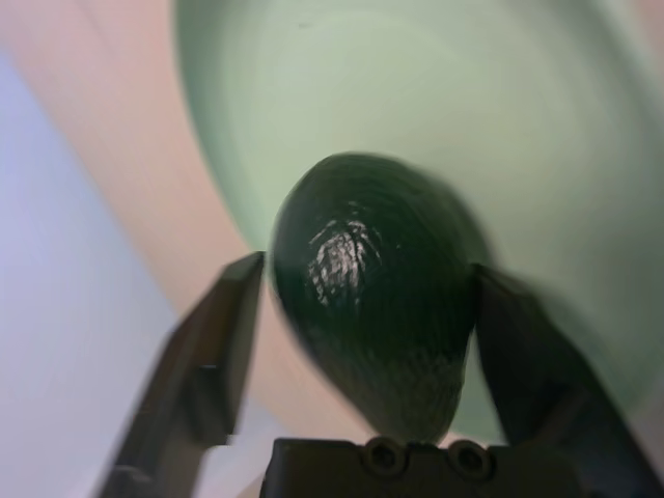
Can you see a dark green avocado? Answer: Yes
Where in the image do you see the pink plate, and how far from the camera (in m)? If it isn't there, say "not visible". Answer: not visible
